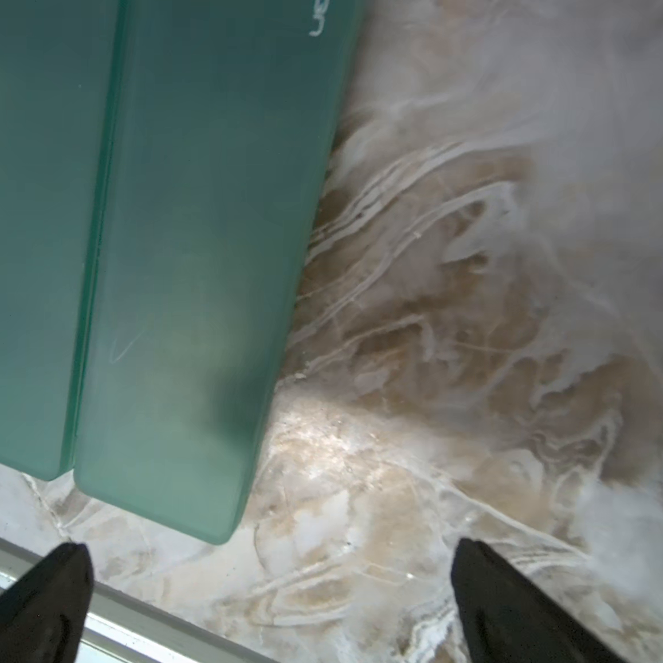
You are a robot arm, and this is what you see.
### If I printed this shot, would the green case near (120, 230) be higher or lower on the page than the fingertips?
higher

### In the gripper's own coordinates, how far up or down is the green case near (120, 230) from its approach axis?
6.1 centimetres up

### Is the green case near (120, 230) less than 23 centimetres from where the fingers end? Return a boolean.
true

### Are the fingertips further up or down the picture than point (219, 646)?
up

